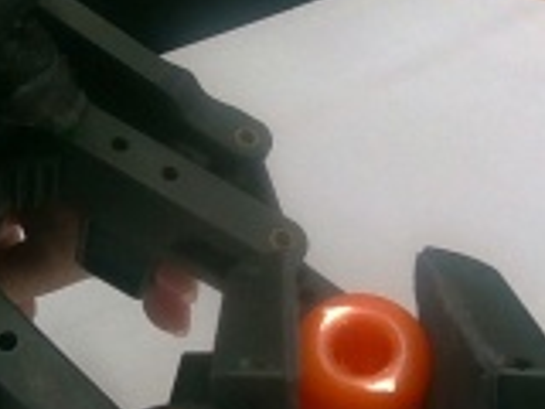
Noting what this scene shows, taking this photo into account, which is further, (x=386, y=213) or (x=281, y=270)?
(x=386, y=213)

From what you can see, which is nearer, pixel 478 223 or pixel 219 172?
pixel 219 172

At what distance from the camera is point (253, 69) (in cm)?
48.5

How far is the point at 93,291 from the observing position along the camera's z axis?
1.049 ft

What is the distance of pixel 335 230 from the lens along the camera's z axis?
0.33 metres

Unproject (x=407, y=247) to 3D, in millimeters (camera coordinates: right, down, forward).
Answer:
(57, 18, 310)

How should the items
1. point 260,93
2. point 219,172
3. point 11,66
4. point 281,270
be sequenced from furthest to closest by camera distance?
point 260,93 → point 219,172 → point 11,66 → point 281,270

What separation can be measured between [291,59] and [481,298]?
0.41m

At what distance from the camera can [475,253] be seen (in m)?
0.30

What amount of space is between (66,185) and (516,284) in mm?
195

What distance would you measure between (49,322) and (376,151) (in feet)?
0.59

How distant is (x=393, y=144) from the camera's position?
1.249 ft

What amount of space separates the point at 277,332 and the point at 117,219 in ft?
0.22

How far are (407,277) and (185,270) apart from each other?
164 mm

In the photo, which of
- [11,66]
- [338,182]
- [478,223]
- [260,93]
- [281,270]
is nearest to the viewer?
[281,270]

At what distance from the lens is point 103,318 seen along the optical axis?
0.30 metres

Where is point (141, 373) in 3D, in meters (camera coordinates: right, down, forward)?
(-0.049, 0.063, 0.272)

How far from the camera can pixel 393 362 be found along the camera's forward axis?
0.09 meters

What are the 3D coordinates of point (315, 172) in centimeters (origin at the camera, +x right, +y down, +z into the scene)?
(2.1, -1.5, 37.2)

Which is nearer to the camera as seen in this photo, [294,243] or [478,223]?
[294,243]

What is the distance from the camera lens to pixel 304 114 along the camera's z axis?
1.392 ft

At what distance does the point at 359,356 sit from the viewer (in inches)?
3.64

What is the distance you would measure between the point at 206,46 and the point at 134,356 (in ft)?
1.00
